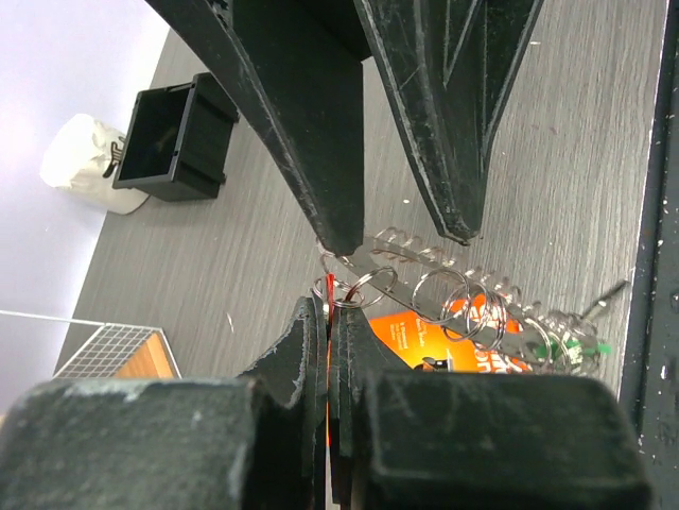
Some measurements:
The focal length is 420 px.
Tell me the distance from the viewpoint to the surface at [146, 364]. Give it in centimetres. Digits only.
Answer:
50.3
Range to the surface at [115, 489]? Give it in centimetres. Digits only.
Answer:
2.8
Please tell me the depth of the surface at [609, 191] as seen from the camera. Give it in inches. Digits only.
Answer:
12.6
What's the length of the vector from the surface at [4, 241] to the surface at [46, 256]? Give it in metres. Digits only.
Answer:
0.055
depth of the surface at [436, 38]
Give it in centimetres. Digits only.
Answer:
9.2
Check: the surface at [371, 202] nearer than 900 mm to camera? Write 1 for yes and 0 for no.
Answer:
1
